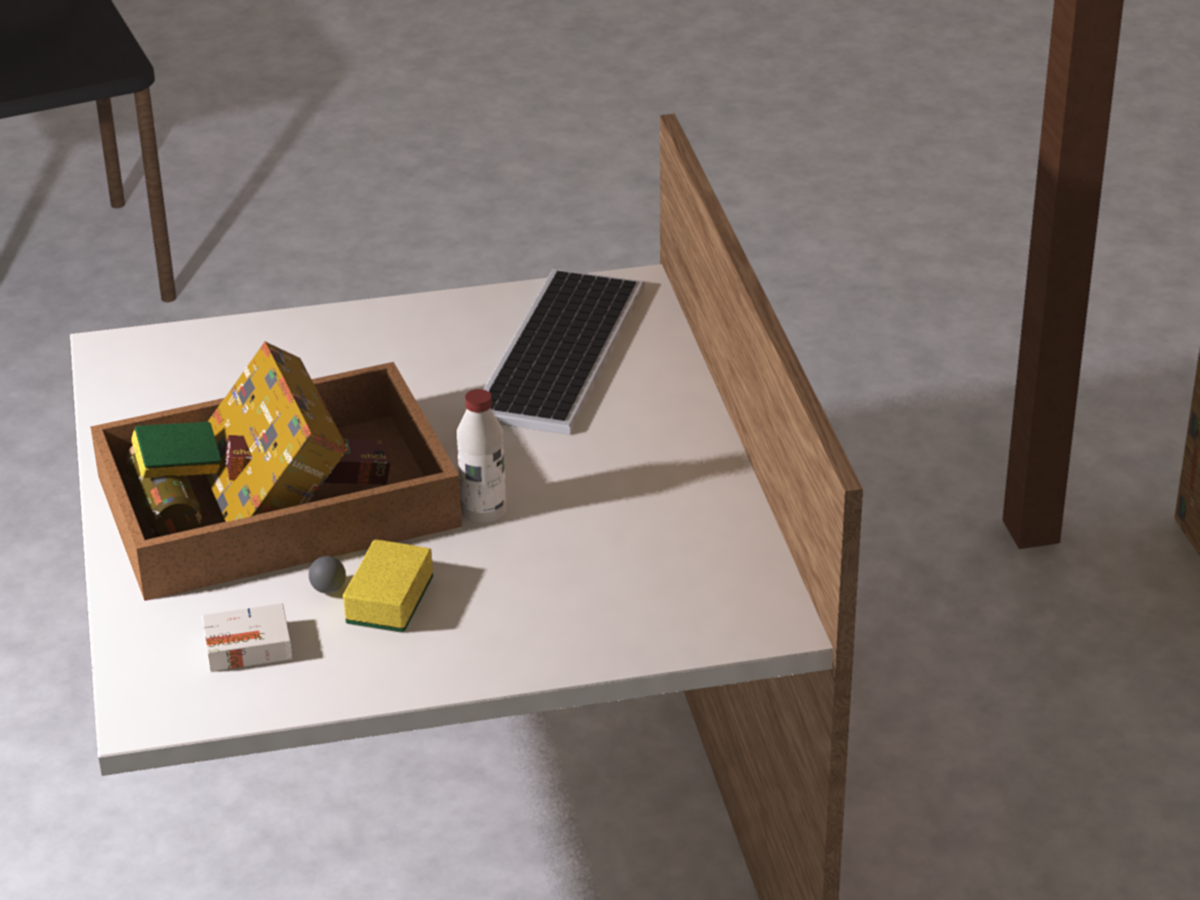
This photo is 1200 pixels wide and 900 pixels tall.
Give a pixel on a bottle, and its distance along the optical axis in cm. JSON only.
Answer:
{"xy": [481, 460], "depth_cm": 291.1}

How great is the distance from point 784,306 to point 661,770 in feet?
4.140

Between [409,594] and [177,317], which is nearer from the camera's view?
[409,594]

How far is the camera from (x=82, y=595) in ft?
12.784

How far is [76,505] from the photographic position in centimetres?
409.0

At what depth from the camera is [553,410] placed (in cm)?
312.4

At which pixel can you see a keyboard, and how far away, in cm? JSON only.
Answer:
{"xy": [561, 350], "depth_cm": 323.9}

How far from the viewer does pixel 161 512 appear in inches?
114.23

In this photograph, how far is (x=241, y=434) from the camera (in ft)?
9.702

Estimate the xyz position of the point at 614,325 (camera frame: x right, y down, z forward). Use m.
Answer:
(0.019, -0.163, 3.289)

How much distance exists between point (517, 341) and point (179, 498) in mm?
553

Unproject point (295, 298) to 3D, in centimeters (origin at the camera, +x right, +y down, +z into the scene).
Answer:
(-55.9, -27.8, 460.7)

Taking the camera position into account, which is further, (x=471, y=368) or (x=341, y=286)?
(x=341, y=286)

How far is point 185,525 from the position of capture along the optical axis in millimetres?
2924

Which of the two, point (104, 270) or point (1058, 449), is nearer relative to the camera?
point (1058, 449)

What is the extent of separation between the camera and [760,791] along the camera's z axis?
10.650 feet

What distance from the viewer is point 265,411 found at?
9.627ft

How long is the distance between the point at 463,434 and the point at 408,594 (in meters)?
0.218

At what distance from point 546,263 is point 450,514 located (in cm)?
180.9
